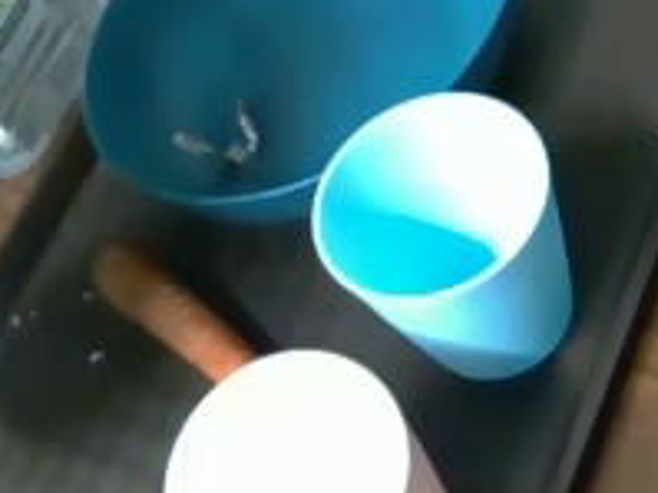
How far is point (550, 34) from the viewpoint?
0.459m

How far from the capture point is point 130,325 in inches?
18.62

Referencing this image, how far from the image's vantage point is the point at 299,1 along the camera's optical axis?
52.2 cm

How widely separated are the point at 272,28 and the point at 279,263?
12.8 cm

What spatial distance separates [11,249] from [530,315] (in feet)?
0.944

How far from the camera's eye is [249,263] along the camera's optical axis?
1.519ft

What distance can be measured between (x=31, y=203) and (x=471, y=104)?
276mm

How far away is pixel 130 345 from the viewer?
1.533 feet

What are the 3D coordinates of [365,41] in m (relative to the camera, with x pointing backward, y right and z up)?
(-0.497, 0.018, 0.092)

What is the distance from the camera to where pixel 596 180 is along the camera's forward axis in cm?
41.1

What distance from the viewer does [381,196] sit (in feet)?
1.185

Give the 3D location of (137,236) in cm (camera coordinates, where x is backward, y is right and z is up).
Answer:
(-49.9, -8.7, 0.4)

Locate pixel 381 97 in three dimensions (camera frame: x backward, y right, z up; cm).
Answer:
(-47.5, 2.4, 6.4)

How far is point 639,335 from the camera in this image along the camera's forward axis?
373 millimetres

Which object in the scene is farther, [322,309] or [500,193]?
[322,309]

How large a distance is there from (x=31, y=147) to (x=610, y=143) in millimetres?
292

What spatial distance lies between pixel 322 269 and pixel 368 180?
3.66 inches

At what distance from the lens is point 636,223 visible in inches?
15.47

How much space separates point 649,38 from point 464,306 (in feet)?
0.581
